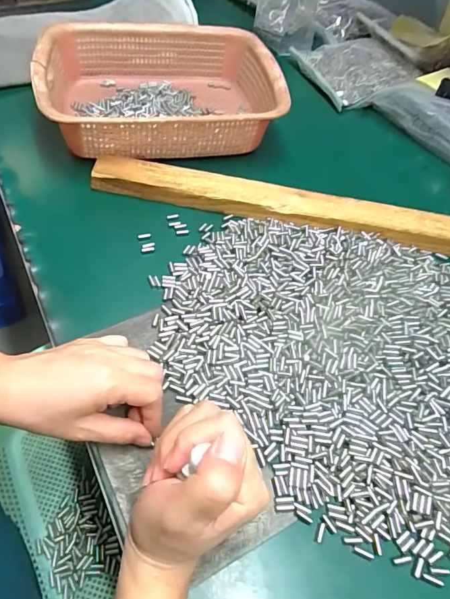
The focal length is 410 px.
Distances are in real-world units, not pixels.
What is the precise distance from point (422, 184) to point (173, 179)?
0.360 m

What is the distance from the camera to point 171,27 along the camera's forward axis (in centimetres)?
55.3

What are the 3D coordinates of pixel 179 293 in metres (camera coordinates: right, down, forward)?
(-0.045, -0.006, 0.395)

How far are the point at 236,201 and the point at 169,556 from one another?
34.8cm

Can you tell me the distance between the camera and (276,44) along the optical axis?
695mm

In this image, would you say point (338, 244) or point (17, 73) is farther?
point (17, 73)

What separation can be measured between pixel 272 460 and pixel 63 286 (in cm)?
31.9

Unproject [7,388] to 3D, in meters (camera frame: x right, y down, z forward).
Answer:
(-0.143, 0.058, 0.261)

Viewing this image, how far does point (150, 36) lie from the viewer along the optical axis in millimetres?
547

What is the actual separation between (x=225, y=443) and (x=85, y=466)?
11.29 inches

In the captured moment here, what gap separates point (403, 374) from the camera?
1.222ft

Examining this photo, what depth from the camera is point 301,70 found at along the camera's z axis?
67.6 cm

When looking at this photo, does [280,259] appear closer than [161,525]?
No

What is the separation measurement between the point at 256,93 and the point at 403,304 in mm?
344

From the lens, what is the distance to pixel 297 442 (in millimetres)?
328

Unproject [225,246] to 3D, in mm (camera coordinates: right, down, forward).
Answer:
(-2, -55, 431)

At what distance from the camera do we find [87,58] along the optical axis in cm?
55.4

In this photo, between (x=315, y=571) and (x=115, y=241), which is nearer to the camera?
(x=315, y=571)

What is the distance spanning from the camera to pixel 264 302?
39.3 centimetres

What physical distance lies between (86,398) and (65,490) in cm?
20.5

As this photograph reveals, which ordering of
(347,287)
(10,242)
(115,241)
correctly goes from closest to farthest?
1. (347,287)
2. (115,241)
3. (10,242)

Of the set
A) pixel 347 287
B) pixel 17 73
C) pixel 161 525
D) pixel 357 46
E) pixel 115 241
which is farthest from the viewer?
pixel 357 46

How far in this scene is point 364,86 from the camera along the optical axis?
0.633 meters
